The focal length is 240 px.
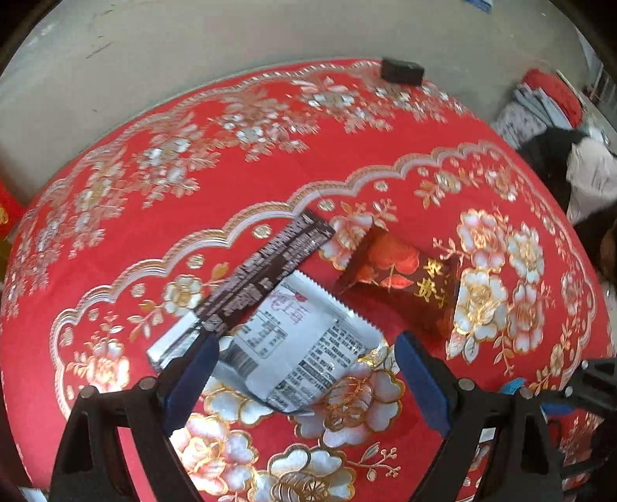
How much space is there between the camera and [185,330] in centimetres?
11.6

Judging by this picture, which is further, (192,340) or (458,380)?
(192,340)

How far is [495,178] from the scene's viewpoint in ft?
0.65

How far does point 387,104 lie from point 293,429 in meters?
0.34

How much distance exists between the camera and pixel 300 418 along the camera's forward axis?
10.4 centimetres

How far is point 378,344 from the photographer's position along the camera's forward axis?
0.406 ft

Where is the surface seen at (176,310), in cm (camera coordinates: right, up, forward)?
(-8.3, -3.6, 13.1)

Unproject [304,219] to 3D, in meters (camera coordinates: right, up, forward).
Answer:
(-0.003, 0.021, 0.160)

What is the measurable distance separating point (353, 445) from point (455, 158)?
10.57 inches

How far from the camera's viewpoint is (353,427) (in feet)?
0.33

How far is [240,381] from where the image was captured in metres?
0.10

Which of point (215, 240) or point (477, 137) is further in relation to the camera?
point (477, 137)

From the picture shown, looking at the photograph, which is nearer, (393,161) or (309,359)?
(309,359)

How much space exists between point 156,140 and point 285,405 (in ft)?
0.99

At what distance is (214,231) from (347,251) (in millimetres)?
93

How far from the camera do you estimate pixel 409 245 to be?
0.423ft

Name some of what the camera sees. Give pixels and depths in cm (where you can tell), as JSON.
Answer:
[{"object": "small black box", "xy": [401, 71], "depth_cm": 28.0}, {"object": "dark red snack pack", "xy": [403, 271], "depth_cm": 11.9}, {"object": "white snack packet", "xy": [297, 345], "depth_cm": 10.6}, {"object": "beige wall", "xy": [192, 44]}, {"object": "red flowered tablecloth", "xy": [192, 161], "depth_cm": 19.9}, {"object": "long dark bar wrapper", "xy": [262, 267], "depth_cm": 13.8}]

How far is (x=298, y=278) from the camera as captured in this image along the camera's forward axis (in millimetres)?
138
